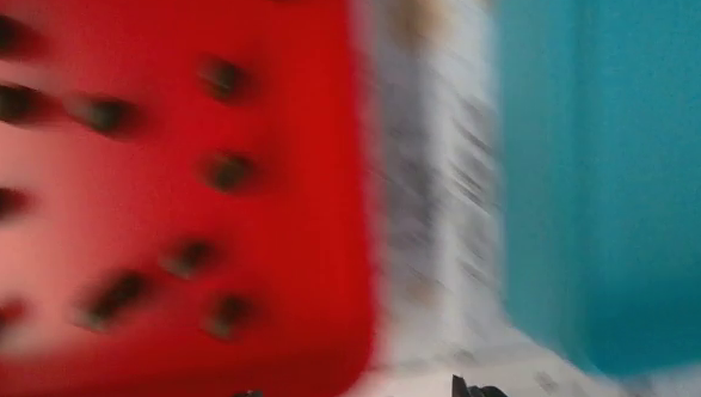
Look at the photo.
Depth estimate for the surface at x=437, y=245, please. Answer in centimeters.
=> Estimated at 22.8 cm.
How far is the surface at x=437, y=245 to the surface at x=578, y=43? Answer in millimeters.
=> Around 110 mm.
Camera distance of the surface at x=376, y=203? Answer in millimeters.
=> 222 mm from the camera.
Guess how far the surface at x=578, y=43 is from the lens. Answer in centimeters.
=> Around 23.1 cm.
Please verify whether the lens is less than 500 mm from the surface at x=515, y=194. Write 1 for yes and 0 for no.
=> 1
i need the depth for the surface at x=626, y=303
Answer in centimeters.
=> That's 24.4 cm.
